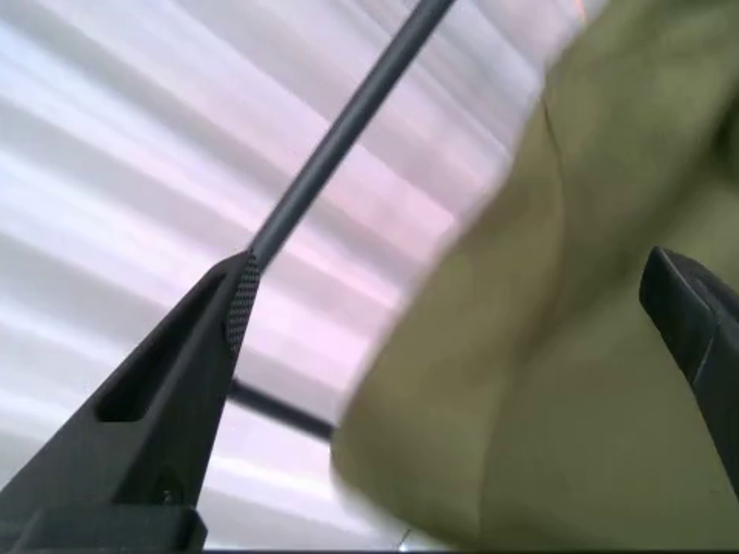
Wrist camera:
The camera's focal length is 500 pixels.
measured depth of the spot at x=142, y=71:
33.5 inches.
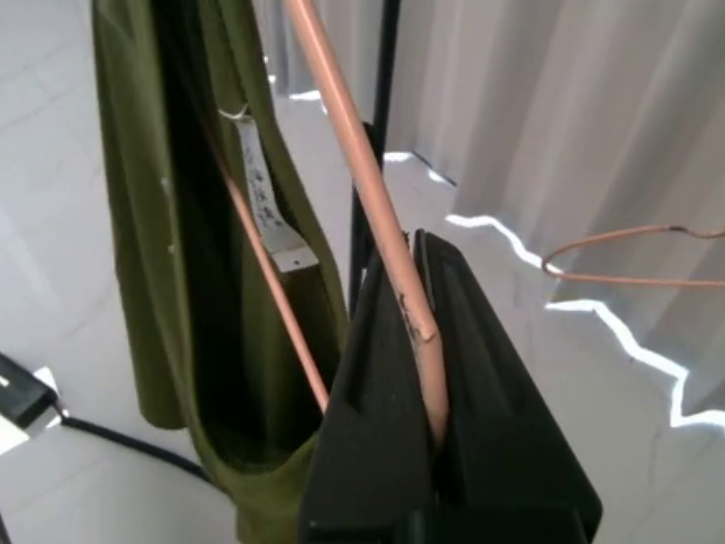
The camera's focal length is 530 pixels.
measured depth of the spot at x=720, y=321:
44.7 inches.
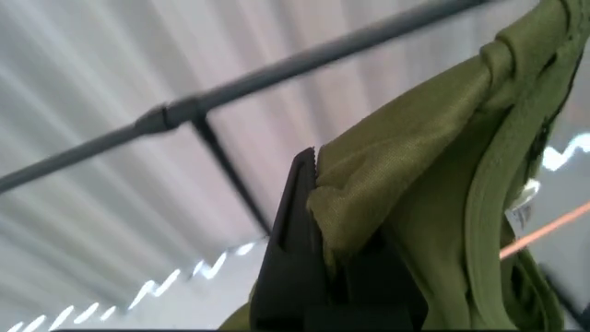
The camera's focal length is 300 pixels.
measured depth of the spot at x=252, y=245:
61.2 inches.
